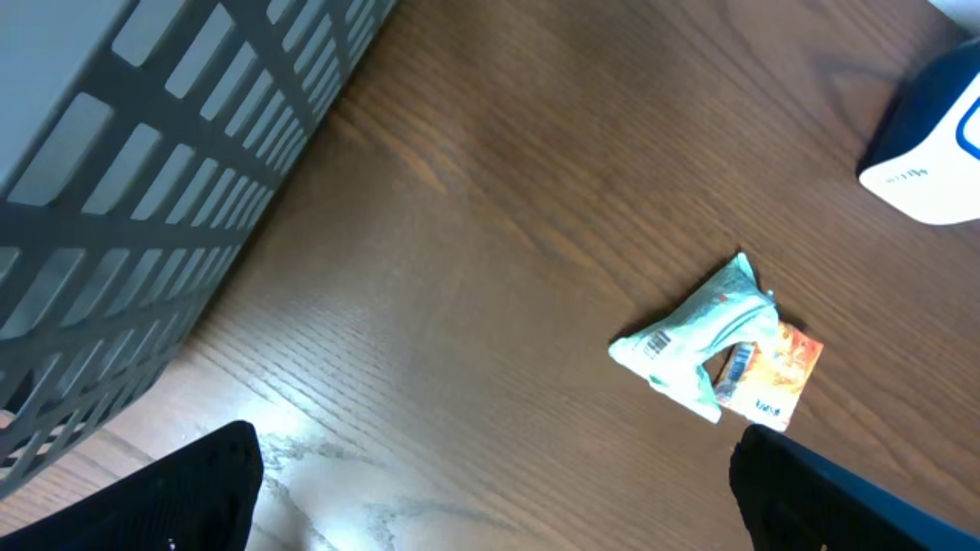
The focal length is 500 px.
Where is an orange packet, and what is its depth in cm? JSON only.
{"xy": [763, 377], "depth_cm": 35.7}
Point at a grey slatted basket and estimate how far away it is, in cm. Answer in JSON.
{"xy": [138, 190], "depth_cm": 14.3}
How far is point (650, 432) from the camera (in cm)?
37.6
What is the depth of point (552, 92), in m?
0.36
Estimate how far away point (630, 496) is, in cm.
37.5
